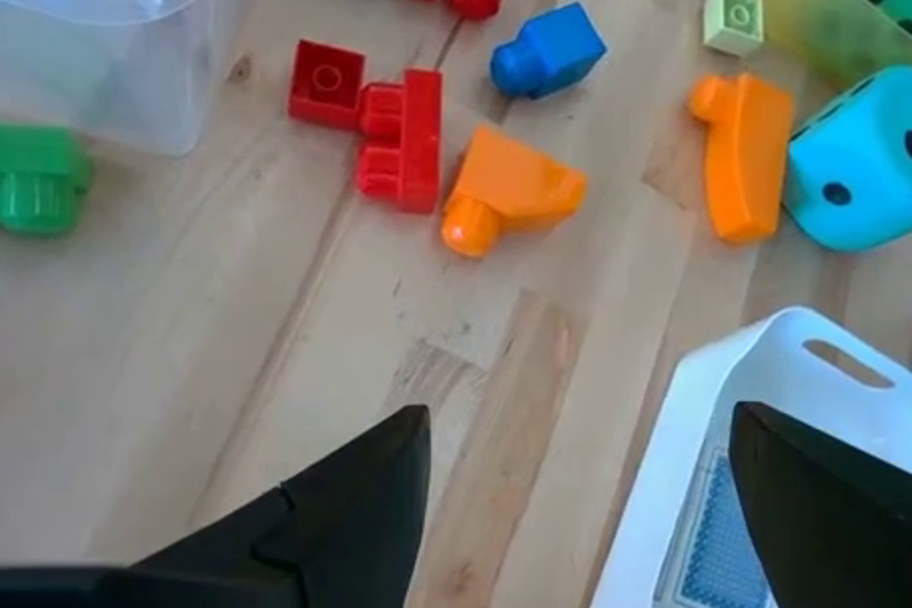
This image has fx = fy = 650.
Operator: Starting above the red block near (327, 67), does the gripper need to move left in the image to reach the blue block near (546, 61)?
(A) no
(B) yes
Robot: A
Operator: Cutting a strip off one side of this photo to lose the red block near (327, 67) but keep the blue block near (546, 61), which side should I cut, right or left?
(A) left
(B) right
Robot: A
